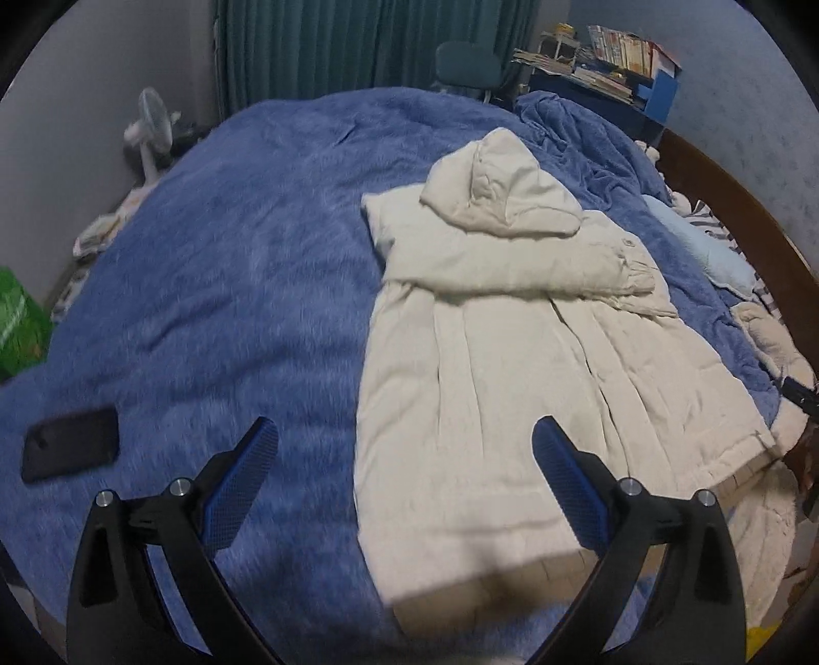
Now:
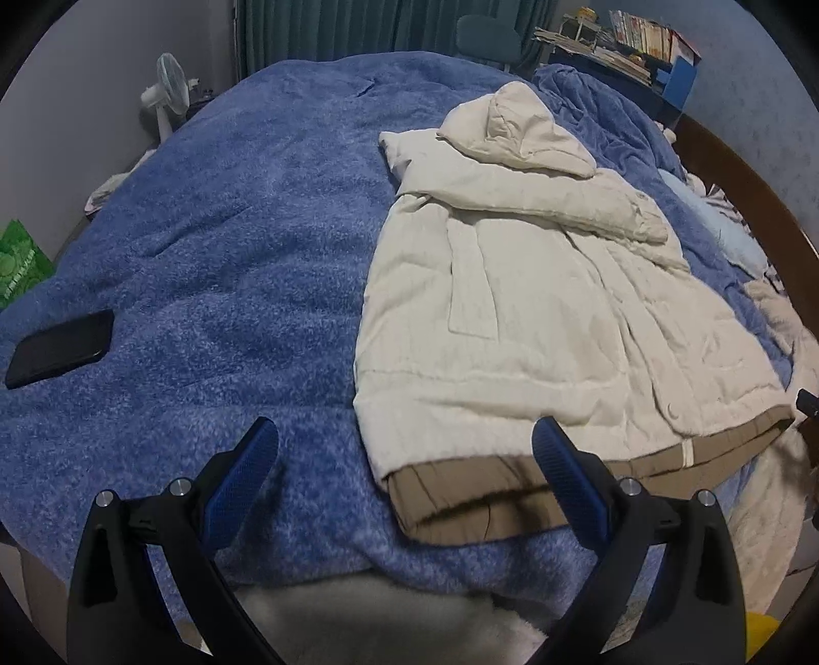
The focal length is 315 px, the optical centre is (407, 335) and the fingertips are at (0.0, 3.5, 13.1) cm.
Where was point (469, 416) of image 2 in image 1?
[456, 541]
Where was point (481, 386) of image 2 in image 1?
[466, 509]
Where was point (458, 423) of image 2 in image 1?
[446, 550]
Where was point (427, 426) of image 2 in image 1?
[420, 557]
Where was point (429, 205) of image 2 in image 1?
[414, 293]
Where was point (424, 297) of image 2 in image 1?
[413, 416]
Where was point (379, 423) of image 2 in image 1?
[381, 560]
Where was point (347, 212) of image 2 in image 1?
[334, 304]
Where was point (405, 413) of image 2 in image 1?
[402, 547]
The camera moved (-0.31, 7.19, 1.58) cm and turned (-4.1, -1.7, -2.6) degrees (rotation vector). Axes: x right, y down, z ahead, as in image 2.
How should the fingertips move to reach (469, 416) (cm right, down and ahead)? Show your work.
Match in image 1: (456, 541)
Lens distortion: too large to triangulate
Estimated depth ≈ 16.4 cm
Right of the camera ≈ 3.4 cm
Down from the camera ≈ 4.4 cm
From the fingertips = (right, down, depth) − fingertips = (3.4, 4.4, 16.4) − (0.0, 3.5, 13.1) = (3.4, 0.9, 3.3) cm
Would closing now pinch that exact spot? no
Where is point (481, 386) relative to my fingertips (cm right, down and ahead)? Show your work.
Match in image 1: (466, 509)
Lens distortion: too large to triangulate
Estimated depth ≈ 17.7 cm
Right of the camera ≈ 4.3 cm
Down from the camera ≈ 3.0 cm
From the fingertips = (right, down, depth) − fingertips = (4.3, 3.0, 17.7) − (0.0, 3.5, 13.1) = (4.3, -0.5, 4.6) cm
Would closing now pinch that exact spot? no
